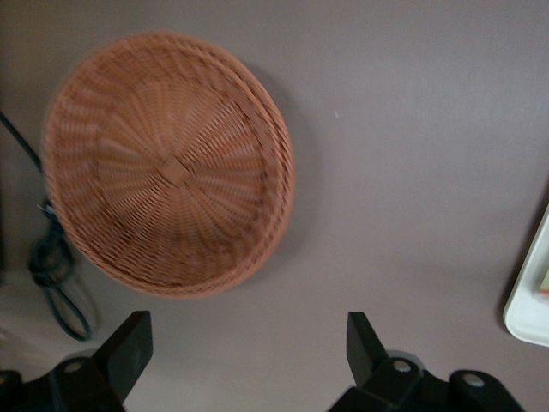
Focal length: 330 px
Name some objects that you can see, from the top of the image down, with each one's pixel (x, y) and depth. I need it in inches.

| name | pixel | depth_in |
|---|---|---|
| brown wicker basket | [167, 163] | 15.7 |
| white tray | [526, 313] | 15.7 |

